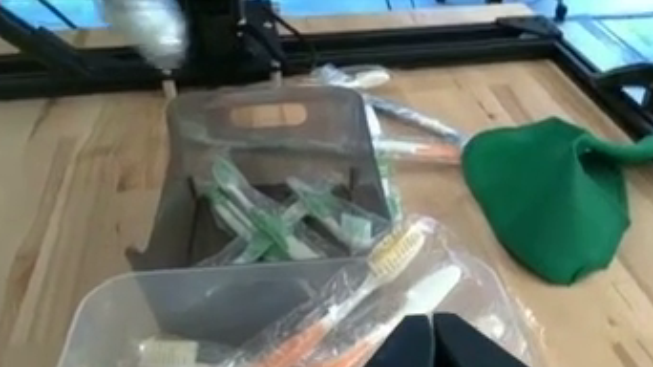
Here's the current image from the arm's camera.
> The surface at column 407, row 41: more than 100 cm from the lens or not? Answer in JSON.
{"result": false}
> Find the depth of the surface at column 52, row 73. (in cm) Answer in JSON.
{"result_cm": 64.2}
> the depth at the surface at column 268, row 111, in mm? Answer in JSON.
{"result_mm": 502}
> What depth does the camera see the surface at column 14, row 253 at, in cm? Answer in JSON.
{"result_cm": 44.5}
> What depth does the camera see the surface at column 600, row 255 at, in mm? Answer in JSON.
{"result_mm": 408}
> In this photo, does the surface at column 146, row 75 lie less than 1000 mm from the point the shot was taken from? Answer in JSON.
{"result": true}
